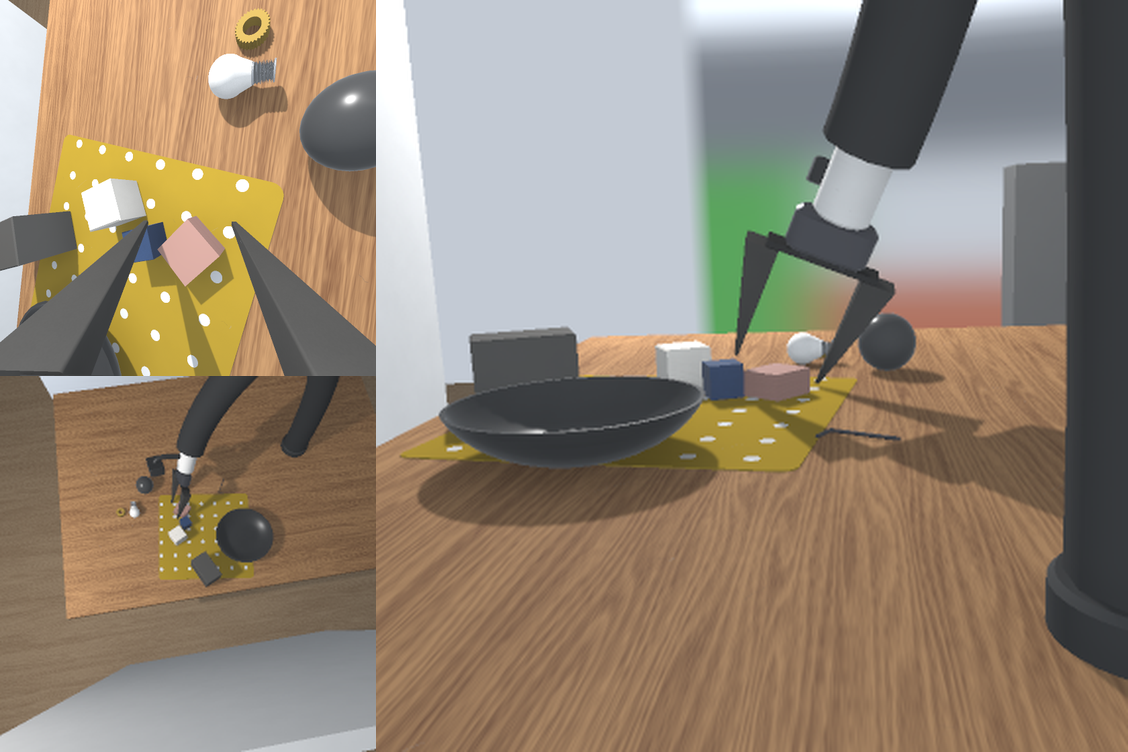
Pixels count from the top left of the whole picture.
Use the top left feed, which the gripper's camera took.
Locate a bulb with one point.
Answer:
(237, 74)

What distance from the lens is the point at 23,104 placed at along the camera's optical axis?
0.447m

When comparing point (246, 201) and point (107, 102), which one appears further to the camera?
point (107, 102)

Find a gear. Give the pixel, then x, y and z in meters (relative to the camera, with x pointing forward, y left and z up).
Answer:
(251,21), at (0.161, -0.056, 0.146)

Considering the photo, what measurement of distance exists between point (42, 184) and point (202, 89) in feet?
0.895

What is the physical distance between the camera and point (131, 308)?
20.8cm

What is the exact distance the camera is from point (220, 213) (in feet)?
0.561

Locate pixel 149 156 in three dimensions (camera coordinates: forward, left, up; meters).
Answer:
(0.203, 0.043, 0.035)

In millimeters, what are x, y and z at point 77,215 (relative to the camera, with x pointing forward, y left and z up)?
(246, 149, -38)

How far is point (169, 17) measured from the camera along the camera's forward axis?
0.199 m

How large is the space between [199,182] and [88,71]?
22.1 cm

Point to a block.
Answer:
(191, 250)

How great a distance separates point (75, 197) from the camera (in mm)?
248

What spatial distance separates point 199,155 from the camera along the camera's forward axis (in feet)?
0.596

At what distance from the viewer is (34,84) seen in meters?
0.462

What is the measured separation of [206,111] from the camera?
18.0 centimetres

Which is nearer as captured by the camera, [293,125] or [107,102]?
[293,125]

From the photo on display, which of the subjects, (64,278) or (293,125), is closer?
(293,125)

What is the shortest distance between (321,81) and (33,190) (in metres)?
0.388

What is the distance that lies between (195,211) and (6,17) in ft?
2.002

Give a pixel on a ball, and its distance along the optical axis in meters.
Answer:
(342, 124), 0.095 meters
